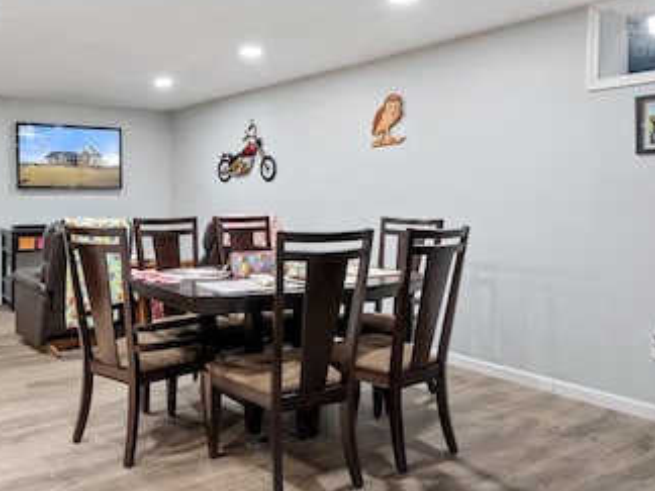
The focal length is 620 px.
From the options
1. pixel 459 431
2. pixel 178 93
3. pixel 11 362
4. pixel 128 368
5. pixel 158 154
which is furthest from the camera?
pixel 158 154

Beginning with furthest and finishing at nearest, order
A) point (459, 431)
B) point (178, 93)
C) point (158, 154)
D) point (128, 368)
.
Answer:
point (158, 154)
point (178, 93)
point (459, 431)
point (128, 368)

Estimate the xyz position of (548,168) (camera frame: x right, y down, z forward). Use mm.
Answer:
(1314, -486, 4109)

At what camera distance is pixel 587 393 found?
4.03 metres

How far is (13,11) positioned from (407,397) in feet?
10.8

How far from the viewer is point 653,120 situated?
366cm

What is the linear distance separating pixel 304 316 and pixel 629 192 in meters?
2.26

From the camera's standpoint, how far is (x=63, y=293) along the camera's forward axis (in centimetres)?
445

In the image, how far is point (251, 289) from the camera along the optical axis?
2731 mm

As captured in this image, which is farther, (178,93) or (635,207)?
(178,93)

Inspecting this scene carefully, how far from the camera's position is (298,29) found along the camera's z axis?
160 inches

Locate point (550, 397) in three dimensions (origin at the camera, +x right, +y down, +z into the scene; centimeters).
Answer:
(128, 88, 410)

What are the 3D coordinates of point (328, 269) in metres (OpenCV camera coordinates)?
(-0.01, 0.09, 2.44)

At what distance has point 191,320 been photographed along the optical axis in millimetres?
3326

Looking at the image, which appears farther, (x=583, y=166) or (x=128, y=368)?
(x=583, y=166)

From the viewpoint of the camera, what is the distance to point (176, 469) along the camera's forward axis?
271 centimetres

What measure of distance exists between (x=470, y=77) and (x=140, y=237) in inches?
98.5

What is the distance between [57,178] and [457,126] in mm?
4456

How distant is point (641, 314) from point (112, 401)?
2.96 meters

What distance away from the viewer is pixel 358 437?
326 cm

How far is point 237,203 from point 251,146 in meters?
0.68

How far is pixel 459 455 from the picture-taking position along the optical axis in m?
3.09

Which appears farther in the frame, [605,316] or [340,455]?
[605,316]
